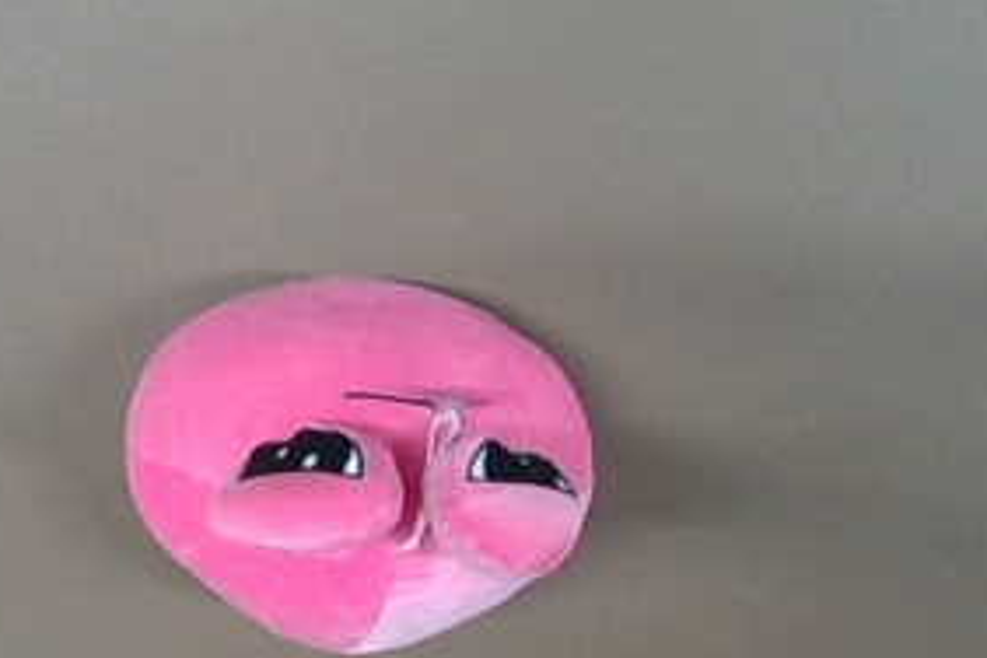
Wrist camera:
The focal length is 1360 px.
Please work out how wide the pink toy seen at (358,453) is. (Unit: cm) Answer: 17.4 cm
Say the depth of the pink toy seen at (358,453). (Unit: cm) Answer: 44.8 cm
